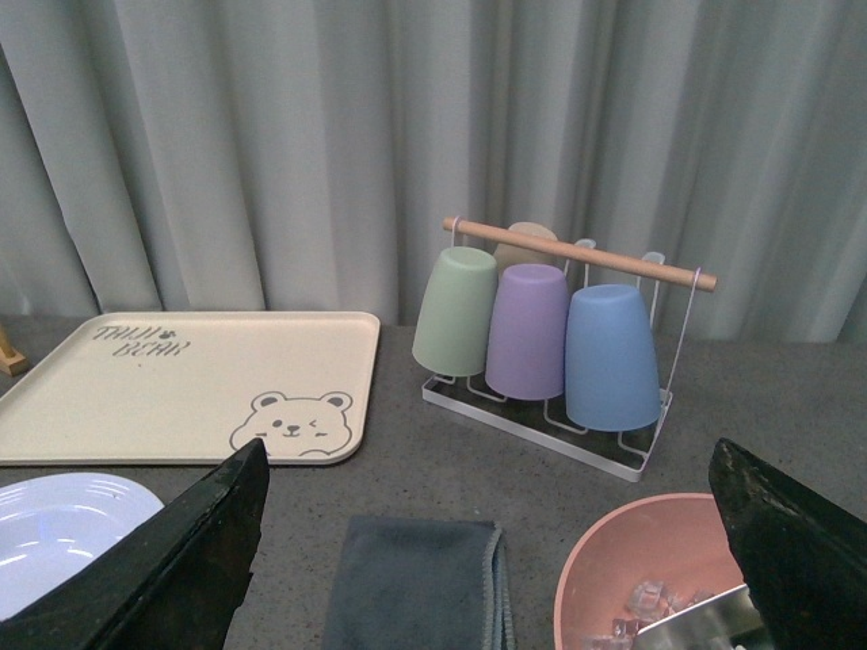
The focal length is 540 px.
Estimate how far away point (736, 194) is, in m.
0.63
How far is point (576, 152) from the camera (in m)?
0.62
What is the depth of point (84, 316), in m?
0.72
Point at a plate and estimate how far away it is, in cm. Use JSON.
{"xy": [54, 535], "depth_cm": 41.3}
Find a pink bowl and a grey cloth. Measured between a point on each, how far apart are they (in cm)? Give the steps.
Pink bowl: pixel (650, 576), depth ~ 34.0 cm
Grey cloth: pixel (413, 584), depth ~ 37.6 cm
Gap in the image plane ~ 15.3 cm
Depth gap = 37.6 - 34.0 = 3.6 cm
Distance = sqrt(gap in the image plane**2 + depth gap**2) = sqrt(15.3**2 + 3.6**2) = 15.7 cm
